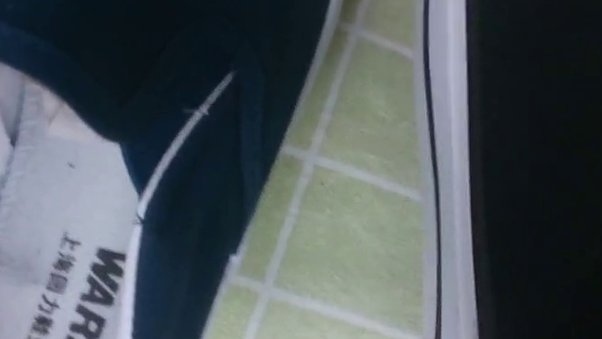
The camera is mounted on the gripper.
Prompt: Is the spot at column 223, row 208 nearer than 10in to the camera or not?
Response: Yes.

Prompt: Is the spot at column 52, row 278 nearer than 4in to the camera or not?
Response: No.

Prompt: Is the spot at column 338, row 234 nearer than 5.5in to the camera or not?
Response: No.

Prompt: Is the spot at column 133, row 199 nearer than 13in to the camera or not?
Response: Yes.

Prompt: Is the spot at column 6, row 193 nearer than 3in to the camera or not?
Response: No.

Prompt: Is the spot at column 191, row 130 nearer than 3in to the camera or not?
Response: No.

